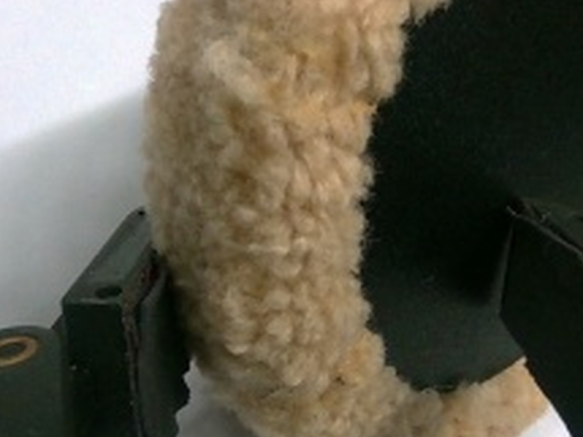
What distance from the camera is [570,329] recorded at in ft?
0.258

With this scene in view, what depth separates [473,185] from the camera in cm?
8.8

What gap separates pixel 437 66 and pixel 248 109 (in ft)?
0.084

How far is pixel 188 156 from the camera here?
7.2 cm

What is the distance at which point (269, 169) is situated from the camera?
0.067 metres

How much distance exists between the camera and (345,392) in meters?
0.087

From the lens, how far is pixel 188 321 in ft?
0.263

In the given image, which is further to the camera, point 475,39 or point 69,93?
point 69,93

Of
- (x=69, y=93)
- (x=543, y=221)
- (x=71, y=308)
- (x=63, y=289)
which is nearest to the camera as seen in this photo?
(x=71, y=308)

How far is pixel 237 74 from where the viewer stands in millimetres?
64

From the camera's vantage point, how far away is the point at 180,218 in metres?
0.076

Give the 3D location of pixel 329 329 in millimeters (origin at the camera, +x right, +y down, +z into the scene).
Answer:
(5, 15, 79)

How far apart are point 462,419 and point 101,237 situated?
0.089 m

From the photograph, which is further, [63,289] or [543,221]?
[63,289]

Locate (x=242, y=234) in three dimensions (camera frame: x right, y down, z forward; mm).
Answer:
(-6, 2, 71)

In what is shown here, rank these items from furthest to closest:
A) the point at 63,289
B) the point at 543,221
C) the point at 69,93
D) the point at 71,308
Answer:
the point at 69,93 > the point at 63,289 > the point at 543,221 > the point at 71,308

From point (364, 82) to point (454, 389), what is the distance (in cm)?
6.5

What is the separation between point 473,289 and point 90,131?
0.107m

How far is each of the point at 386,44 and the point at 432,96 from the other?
0.038 ft

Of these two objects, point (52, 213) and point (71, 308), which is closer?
point (71, 308)

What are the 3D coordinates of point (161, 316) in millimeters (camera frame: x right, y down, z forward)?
(-17, 13, 77)

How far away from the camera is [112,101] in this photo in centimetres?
16.3

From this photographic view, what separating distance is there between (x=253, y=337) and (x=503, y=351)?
60 millimetres
